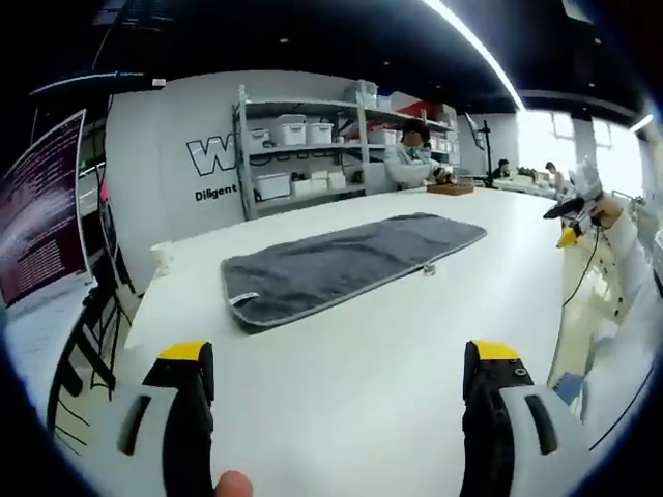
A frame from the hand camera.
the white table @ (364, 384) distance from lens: 0.19 m
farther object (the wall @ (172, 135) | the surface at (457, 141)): The surface at (457, 141)
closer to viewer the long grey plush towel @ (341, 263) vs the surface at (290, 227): The long grey plush towel @ (341, 263)
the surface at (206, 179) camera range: 2.20 m
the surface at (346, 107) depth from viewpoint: 2.41 m
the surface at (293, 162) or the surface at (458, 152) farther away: The surface at (458, 152)
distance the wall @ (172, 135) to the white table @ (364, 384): 2.88 m
